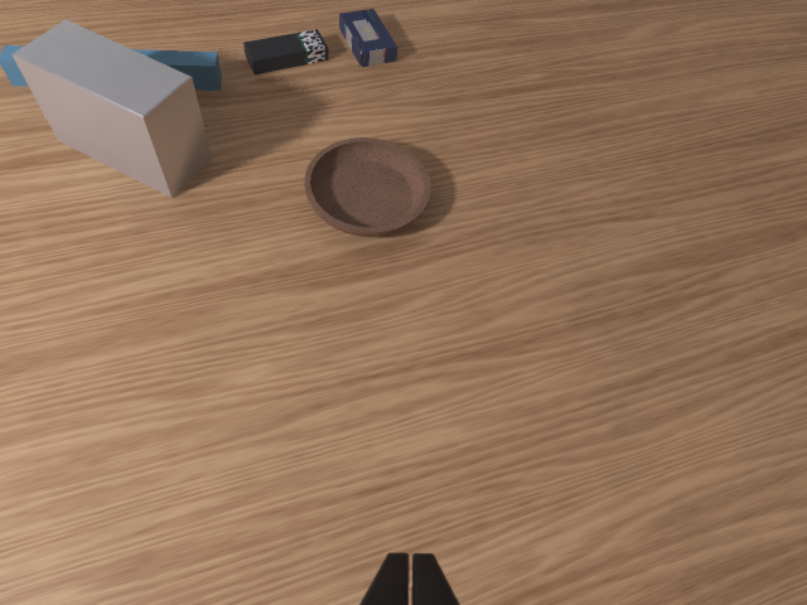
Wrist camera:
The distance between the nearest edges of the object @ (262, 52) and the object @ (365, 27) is 1.0 in.
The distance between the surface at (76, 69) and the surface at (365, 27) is 10.3 in.
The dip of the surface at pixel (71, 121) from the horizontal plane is 90 degrees.
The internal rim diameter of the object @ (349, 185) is 3.4 in.
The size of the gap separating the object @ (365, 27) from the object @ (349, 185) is 4.3 in.
